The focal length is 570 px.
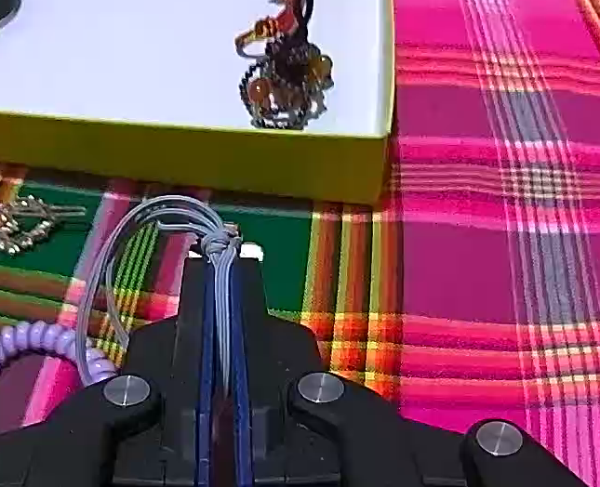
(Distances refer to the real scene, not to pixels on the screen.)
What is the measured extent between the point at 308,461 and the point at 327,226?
0.410 feet

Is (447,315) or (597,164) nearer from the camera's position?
(447,315)

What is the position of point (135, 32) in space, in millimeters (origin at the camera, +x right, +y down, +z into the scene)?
(-79, -101, 256)

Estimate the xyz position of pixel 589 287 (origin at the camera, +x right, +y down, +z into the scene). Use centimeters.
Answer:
(10.0, 1.9, 18.1)

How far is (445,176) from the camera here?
206 mm

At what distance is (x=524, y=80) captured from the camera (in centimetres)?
23.8

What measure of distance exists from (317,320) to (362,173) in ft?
0.162

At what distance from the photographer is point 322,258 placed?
7.42 inches

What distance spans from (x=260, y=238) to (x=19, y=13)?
202mm

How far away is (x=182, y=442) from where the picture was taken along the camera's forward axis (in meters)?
0.077

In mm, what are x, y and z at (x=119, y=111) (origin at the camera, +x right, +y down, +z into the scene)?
(-75, -54, 225)

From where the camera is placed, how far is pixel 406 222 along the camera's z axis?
0.195 metres

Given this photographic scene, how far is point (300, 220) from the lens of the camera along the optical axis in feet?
0.647

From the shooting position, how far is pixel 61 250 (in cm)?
18.8

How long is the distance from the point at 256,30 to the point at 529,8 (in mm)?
152

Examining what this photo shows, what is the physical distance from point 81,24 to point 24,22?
37mm

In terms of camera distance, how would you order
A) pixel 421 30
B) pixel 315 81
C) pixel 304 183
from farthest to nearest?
1. pixel 421 30
2. pixel 315 81
3. pixel 304 183

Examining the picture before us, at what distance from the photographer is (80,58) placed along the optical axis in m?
0.246

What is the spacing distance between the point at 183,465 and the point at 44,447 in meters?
0.019

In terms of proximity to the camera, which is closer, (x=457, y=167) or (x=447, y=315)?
(x=447, y=315)

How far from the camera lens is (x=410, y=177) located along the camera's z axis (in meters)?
0.206

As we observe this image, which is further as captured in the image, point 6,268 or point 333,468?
point 6,268

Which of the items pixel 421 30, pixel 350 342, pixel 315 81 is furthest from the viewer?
pixel 421 30
